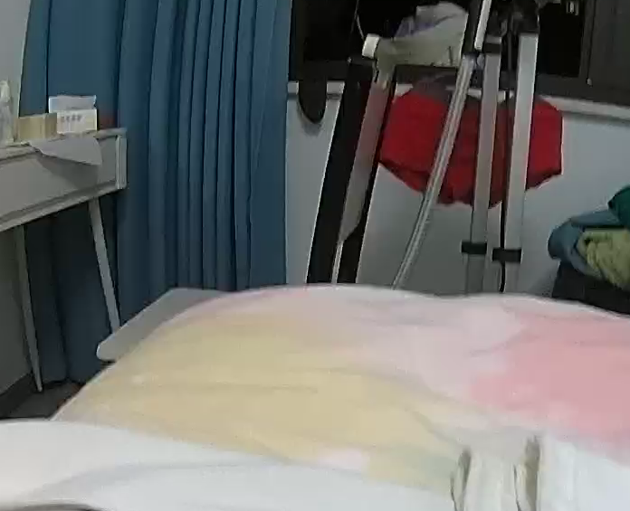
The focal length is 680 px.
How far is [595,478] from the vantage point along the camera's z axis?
1.096 feet

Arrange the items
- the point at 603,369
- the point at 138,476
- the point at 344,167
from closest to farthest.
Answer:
the point at 138,476 → the point at 603,369 → the point at 344,167

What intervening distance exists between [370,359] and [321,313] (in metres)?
0.090

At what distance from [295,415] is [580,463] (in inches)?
8.24

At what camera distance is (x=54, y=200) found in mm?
1615

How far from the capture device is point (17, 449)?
0.362 m

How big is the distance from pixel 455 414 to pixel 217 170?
160.4cm

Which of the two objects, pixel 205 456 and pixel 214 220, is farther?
pixel 214 220

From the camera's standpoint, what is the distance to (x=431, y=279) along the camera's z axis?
182.0 centimetres

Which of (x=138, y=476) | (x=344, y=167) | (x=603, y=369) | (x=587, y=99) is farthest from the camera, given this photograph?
(x=587, y=99)

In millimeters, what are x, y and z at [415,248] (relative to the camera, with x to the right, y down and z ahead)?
(192, -14, 1308)

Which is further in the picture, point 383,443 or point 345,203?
point 345,203

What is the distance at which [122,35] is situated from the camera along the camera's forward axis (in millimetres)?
2009

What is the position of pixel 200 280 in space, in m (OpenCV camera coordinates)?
(-0.350, 0.067, 2.064)

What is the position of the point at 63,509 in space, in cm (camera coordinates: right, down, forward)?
(-12.7, 11.3, 29.7)

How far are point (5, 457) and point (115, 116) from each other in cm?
183.1

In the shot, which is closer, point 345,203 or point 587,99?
point 345,203

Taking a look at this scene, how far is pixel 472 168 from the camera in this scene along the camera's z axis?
1467mm

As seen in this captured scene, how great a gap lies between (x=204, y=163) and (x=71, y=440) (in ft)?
5.494

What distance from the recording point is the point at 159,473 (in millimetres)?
340

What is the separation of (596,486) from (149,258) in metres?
1.879

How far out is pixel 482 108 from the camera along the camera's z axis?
4.619 feet

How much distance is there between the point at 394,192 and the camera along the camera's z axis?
6.194 ft
